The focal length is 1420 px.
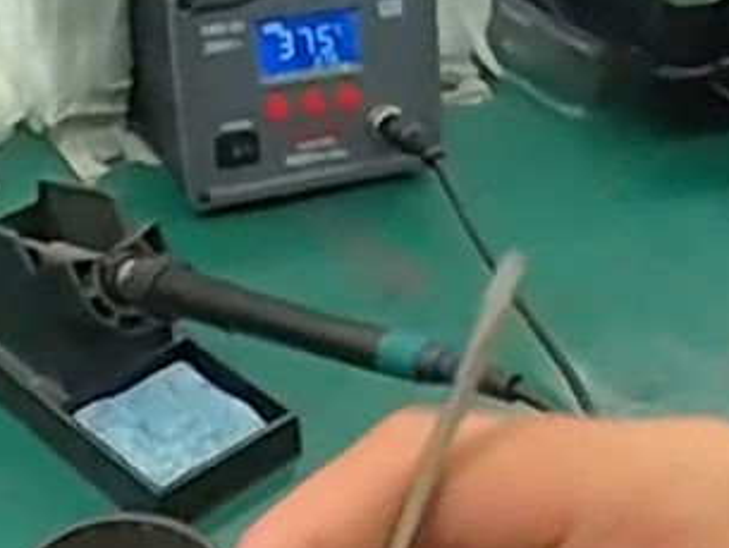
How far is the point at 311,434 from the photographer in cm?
53.5

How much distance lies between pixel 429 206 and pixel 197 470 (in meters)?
0.20

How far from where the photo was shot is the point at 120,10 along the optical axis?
27.21 inches

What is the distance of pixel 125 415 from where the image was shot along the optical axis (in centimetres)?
53.2

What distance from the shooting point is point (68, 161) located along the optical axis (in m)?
0.71

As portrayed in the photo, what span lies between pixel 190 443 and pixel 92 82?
0.25 m

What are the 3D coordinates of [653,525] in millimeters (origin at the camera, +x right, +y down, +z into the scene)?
(39, 34, 193)

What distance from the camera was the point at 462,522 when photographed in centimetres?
19.8

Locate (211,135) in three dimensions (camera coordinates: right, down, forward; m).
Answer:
(-0.071, -0.064, 0.656)

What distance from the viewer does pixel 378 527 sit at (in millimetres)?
199

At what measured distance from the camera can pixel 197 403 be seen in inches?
21.25

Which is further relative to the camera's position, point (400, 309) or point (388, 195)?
point (388, 195)

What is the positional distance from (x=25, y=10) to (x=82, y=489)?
0.28 m

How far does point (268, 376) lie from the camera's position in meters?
0.54

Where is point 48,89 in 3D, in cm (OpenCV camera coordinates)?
(-15.7, -9.2, 70.3)

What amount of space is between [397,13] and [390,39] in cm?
1.3

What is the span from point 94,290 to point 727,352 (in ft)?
0.87

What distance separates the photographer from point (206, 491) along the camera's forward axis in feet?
1.66

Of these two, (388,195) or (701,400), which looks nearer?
(701,400)

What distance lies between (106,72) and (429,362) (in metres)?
0.35

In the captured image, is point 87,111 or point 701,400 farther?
point 87,111
